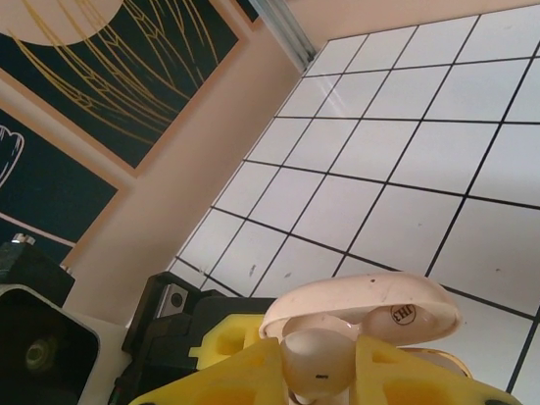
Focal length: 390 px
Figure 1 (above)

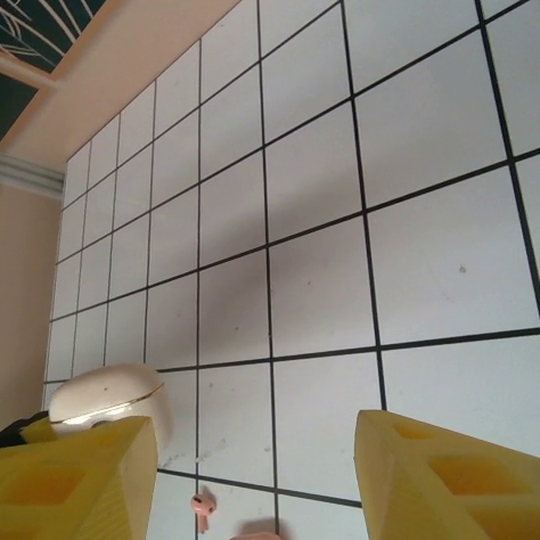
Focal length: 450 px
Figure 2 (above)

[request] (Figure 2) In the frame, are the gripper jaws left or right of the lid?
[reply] right
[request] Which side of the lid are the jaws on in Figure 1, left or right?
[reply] left
